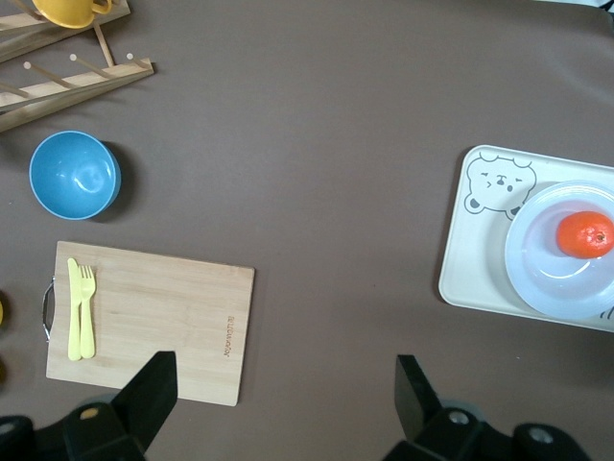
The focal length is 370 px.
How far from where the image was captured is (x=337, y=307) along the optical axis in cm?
62.5

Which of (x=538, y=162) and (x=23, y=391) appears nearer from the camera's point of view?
(x=538, y=162)

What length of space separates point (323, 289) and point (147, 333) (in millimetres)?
305

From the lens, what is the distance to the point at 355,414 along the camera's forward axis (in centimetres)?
63.8

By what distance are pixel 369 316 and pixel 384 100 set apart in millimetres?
356

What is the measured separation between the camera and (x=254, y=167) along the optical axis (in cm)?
61.0

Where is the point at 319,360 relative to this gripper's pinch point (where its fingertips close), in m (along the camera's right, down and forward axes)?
(0.027, 0.152, 0.468)

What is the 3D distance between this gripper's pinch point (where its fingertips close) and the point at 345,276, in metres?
0.462

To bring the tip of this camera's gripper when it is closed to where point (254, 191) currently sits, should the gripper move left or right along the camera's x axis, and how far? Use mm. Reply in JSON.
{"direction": "left", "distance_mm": 81}

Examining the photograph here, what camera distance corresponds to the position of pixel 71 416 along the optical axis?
104 mm

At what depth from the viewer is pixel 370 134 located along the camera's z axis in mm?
604

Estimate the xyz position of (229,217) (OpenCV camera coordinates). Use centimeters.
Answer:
(-13.3, -2.8, 61.6)

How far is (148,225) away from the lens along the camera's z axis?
0.618 m

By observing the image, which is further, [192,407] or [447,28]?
[192,407]

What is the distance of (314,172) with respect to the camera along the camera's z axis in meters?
0.610

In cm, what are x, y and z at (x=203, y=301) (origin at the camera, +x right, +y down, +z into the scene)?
(-17.6, 11.0, 61.6)

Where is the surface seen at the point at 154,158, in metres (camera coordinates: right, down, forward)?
(-0.256, -0.125, 0.611)

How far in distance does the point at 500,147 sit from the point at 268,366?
530mm

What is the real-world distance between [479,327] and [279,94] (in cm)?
50.9

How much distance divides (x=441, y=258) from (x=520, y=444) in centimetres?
54.7

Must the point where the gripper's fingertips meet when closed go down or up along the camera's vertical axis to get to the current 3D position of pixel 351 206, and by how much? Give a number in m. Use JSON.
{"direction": "up", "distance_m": 0.108}

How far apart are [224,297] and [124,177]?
26.0cm

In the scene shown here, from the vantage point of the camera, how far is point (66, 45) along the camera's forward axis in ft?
1.976

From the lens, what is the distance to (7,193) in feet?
2.028
